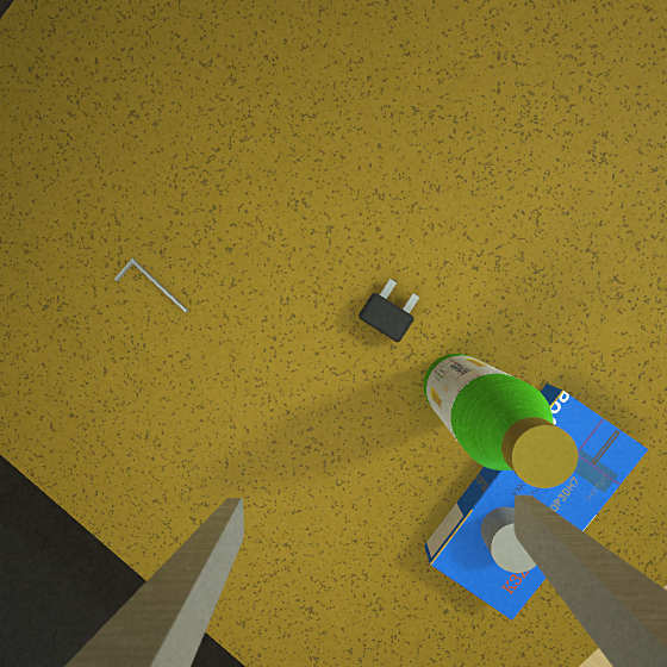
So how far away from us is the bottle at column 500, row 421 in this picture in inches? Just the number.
8.3
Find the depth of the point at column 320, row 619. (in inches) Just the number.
14.6
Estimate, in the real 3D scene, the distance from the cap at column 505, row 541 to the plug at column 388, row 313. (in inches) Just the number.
7.5
